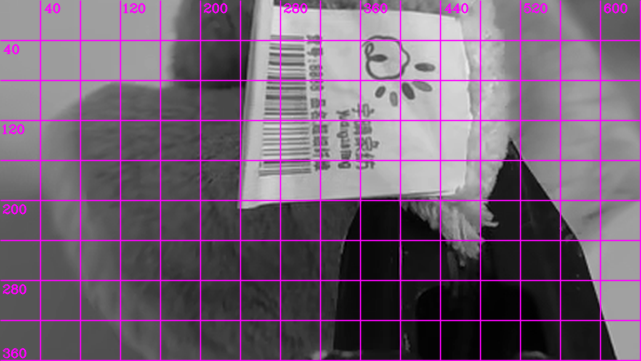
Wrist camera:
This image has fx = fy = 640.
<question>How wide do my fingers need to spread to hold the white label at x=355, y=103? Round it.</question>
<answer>4 centimetres</answer>
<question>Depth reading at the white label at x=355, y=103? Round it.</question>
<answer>10 centimetres</answer>
